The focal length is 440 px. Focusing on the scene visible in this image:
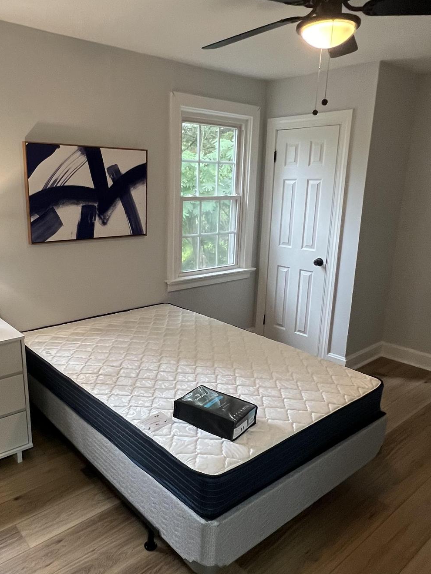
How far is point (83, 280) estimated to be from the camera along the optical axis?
303 cm

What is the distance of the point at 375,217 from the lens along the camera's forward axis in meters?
3.71

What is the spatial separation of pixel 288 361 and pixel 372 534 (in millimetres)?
917

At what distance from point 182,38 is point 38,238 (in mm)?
1530

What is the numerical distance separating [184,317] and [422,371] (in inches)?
84.1

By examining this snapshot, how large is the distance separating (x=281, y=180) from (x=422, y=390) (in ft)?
6.72

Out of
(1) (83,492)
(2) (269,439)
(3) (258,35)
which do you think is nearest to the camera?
(2) (269,439)

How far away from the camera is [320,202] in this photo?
12.3ft

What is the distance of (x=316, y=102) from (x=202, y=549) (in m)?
3.29

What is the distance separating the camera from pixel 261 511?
1.72 m

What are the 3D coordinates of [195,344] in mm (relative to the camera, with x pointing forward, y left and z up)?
(2772, 143, -368)

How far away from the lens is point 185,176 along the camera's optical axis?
3611mm

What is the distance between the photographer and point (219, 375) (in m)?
2.37

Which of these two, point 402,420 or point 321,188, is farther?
point 321,188

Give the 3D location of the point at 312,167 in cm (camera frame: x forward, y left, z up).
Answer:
(377, -76, 97)

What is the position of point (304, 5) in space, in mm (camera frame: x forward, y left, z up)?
(1826, -335, 1106)

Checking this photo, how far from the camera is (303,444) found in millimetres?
1928

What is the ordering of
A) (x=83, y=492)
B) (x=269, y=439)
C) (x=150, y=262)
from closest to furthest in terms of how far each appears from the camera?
1. (x=269, y=439)
2. (x=83, y=492)
3. (x=150, y=262)

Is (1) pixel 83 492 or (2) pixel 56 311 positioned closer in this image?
(1) pixel 83 492

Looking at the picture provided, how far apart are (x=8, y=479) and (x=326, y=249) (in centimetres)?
284

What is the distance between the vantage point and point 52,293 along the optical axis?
2.88m

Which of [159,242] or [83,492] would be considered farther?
[159,242]

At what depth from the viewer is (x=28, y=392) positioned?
248 centimetres
